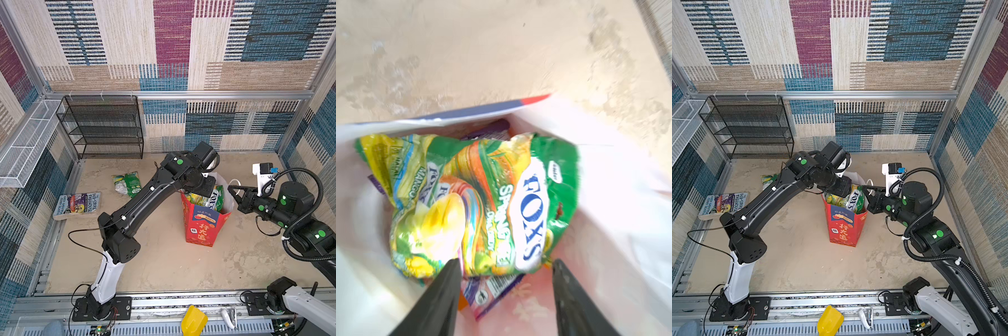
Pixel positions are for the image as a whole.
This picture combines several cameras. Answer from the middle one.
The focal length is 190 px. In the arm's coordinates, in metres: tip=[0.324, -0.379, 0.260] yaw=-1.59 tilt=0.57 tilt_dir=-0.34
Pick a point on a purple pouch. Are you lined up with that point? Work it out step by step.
Purple pouch: pixel (496, 286)
Going straight down, the gripper lands at: (490, 241)
Offset right in the image ≈ 0.011 m
Offset up in the image ≈ -0.051 m
Image right, in the arm's axes = (cos(yaw), sin(yaw)) = (cos(-1.59), sin(-1.59)) = (-0.019, -1.000)
Image up, in the arm's axes = (-sin(yaw), cos(yaw)) = (1.000, -0.019)
Move = offset right × image right + offset up × image up = 0.011 × (-0.019, -1.000) + (-0.051) × (1.000, -0.019) = (-0.051, -0.010) m
Goal = tip + move = (0.324, -0.379) + (-0.051, -0.010) = (0.273, -0.389) m
Length of the move = √((-0.051)² + (-0.010)²) = 0.052 m
Lined up (within 0.02 m)? 0.052 ≥ 0.02, so no
